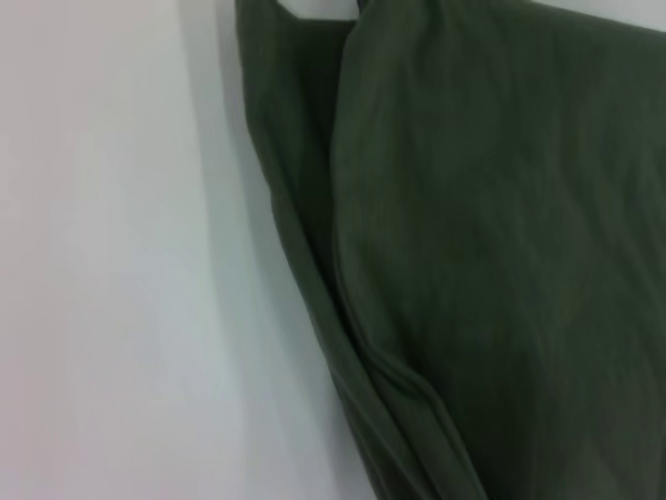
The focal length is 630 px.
* **shallower of pixel <460, 267> and pixel <184, 226>:** pixel <184, 226>
* **closer: pixel <233, 133> or pixel <118, 424>:** pixel <118, 424>
* **line length pixel <547, 156> to pixel <233, 133>:** 12.4cm
